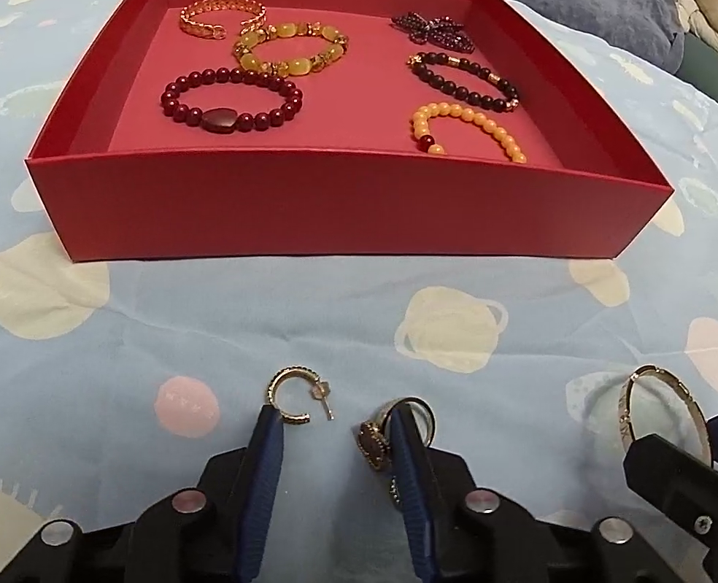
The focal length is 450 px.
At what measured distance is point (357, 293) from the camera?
15.5 cm

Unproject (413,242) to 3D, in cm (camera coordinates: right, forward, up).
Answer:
(2.0, 16.2, 1.8)

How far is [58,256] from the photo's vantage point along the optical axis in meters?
0.138

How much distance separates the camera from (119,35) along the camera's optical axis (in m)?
0.167

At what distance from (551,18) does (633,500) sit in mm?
991

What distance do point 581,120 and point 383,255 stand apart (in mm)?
144

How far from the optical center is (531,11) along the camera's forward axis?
0.405 m

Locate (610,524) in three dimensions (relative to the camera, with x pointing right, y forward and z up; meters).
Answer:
(0.048, 0.066, -0.043)

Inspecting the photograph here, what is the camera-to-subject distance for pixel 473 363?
0.493ft

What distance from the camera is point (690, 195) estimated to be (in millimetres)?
265

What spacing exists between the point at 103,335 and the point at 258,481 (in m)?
0.076

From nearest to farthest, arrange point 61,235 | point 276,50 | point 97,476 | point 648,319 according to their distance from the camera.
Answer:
point 97,476, point 61,235, point 648,319, point 276,50

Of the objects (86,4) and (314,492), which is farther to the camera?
(86,4)

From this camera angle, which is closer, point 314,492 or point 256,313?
point 314,492

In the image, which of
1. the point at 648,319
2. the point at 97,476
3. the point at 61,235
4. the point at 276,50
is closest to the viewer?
the point at 97,476

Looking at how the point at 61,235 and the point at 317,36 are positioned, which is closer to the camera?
the point at 61,235

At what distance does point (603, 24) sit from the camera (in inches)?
31.94

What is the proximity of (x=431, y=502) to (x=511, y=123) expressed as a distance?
0.230 metres

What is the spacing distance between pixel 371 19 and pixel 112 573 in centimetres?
35.1

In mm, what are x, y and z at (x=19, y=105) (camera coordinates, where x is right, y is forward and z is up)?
(-187, 181, 106)

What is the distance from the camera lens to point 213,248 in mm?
147

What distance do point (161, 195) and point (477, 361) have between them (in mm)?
116

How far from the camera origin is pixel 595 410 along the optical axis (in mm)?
150
